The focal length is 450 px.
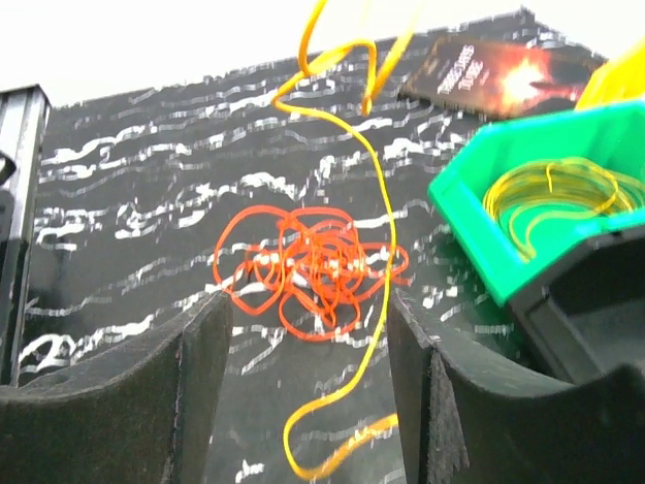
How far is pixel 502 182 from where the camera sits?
35.4cm

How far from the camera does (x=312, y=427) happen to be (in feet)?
0.872

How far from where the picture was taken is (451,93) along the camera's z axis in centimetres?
51.9

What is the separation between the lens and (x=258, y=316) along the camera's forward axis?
32.4cm

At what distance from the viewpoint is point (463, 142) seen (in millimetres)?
462

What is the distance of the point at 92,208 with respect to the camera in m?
0.417

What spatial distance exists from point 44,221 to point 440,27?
1.961 feet

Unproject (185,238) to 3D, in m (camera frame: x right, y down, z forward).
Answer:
(-0.117, -0.003, 0.383)

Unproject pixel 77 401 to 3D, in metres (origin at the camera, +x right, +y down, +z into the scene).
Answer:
(-0.031, 0.020, 0.057)

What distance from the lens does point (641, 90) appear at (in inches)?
18.74

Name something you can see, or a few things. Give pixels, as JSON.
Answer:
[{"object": "hanging yellow cable", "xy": [393, 236]}]

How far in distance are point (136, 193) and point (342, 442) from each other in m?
0.303

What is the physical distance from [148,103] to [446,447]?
22.42 inches

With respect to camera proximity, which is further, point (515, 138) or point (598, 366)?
point (515, 138)

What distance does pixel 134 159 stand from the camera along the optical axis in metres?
0.471

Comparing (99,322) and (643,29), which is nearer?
(99,322)

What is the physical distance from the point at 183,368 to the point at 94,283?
298mm

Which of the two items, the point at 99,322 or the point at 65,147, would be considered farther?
the point at 65,147
